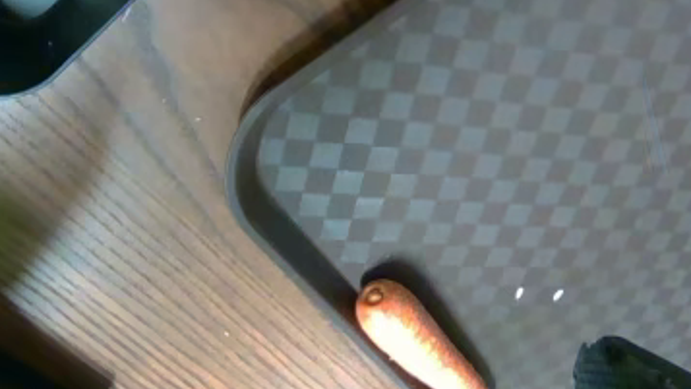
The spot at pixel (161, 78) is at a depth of 8.9 in.
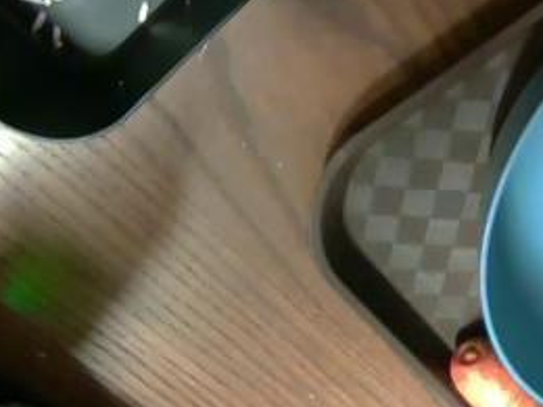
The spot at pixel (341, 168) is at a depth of 9.4 in.
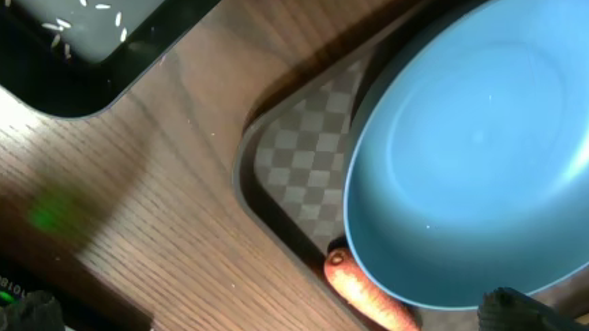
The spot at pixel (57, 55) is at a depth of 7.7 in.
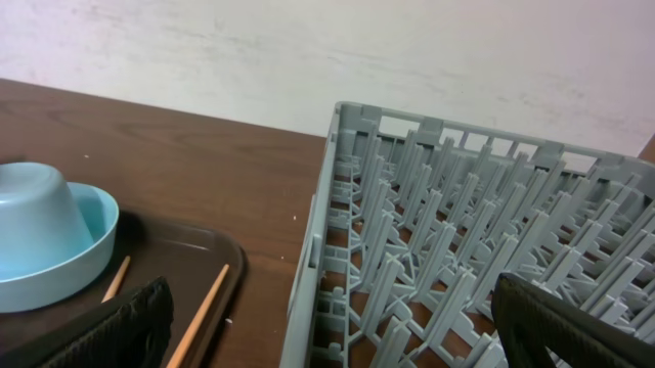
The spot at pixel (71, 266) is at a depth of 9.3 in.
